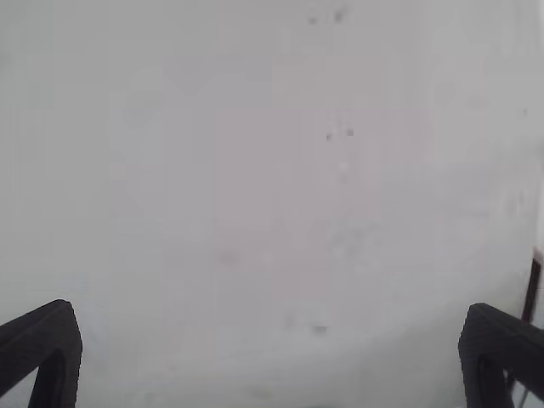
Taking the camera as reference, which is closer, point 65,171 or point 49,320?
point 49,320

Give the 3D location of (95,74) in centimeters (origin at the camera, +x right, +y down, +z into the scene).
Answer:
(-13.5, -10.3, 30.8)

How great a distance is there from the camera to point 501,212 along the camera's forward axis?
43.7 cm

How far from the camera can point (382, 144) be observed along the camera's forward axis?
37.8 cm

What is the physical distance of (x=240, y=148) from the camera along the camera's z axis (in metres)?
0.36

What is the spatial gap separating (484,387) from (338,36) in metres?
0.30

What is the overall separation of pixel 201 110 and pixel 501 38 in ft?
0.91

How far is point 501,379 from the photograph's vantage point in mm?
85

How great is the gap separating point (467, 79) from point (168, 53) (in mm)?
253

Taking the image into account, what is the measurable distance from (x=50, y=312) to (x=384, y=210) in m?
0.35

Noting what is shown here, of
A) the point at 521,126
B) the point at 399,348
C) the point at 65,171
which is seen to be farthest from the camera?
the point at 399,348

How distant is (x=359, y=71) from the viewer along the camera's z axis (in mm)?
348

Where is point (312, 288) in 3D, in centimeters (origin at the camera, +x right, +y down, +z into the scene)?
(3.1, 6.7, 42.3)

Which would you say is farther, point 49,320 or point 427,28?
point 427,28

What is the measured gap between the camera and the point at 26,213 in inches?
13.27

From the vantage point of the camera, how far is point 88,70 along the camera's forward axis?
0.30 metres

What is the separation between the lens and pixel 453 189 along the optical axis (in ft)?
1.35

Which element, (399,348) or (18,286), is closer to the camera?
(18,286)

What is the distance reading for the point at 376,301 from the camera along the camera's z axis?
0.45 metres

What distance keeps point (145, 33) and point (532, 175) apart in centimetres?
39.6

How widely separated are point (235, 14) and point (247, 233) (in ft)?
0.58

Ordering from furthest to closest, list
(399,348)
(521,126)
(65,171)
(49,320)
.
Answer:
(399,348) > (521,126) > (65,171) > (49,320)

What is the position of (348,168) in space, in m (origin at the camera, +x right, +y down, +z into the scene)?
(0.058, -0.038, 0.381)
